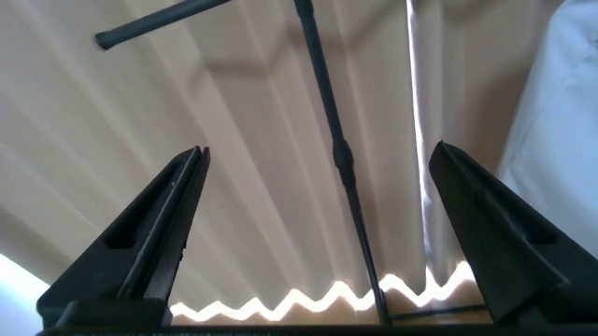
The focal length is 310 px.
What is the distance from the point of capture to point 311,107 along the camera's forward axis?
674 mm

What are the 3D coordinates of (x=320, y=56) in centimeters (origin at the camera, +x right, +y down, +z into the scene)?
(3.9, -15.8, 43.4)

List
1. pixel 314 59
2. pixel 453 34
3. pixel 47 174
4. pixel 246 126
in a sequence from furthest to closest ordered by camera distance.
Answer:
pixel 47 174 → pixel 246 126 → pixel 453 34 → pixel 314 59

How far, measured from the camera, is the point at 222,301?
135.4 centimetres

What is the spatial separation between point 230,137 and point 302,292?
0.846 meters

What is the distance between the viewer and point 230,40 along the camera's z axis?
0.596m

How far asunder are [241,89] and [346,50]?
0.776ft

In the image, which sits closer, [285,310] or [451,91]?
[451,91]

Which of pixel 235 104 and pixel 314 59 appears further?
pixel 235 104

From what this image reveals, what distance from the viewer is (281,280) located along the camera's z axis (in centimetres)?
126.1

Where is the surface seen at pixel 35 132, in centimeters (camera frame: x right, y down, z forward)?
(-63.6, -8.8, 75.2)

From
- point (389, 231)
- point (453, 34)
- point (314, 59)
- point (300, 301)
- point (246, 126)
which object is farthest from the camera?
point (300, 301)

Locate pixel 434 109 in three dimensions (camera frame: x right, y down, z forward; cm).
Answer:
(31.0, -12.8, 66.7)

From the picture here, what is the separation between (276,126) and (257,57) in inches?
6.67

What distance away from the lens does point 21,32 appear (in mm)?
597

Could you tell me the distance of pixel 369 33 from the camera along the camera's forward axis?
59.3 cm

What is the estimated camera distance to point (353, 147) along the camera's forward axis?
79.6 centimetres

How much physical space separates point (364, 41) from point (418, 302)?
38.82 inches

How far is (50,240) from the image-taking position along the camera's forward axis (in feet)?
3.416

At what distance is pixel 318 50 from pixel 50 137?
730mm

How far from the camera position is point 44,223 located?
981 mm

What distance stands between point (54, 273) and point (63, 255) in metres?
0.091

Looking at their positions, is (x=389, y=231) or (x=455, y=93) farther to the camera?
(x=389, y=231)
